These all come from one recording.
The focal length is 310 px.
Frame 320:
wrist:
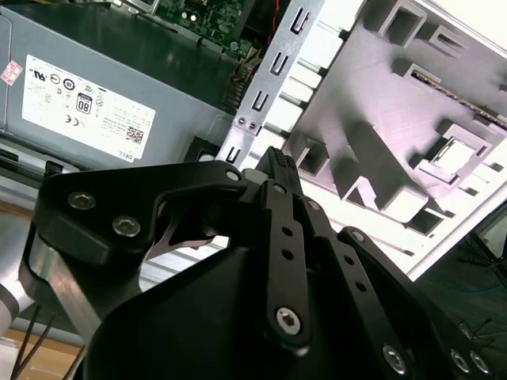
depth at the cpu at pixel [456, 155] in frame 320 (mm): 352
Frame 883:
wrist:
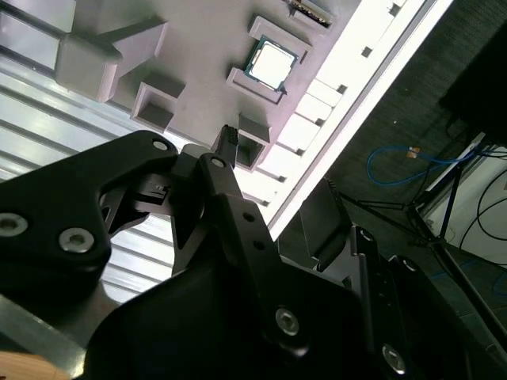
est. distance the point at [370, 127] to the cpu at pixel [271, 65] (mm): 1065
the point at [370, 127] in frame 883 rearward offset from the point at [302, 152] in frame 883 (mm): 883
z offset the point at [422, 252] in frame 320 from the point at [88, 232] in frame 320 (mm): 386
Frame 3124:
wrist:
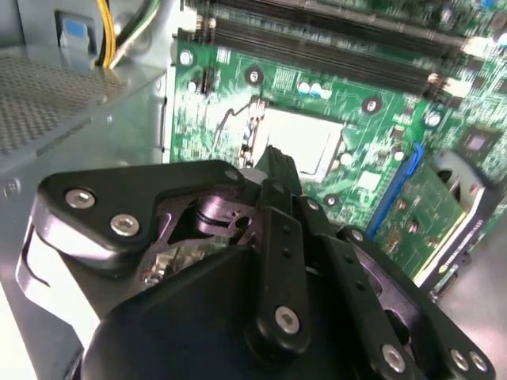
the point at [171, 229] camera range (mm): 101
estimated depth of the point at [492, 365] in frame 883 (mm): 85
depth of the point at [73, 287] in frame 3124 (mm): 65
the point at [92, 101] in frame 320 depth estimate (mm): 191
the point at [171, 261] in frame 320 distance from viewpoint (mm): 393
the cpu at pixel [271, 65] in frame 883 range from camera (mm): 283
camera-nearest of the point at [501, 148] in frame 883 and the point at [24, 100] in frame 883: point at [24, 100] in frame 883
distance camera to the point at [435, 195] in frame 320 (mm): 397
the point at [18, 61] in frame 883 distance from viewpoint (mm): 301
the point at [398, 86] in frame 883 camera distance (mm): 1151
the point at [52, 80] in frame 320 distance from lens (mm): 185
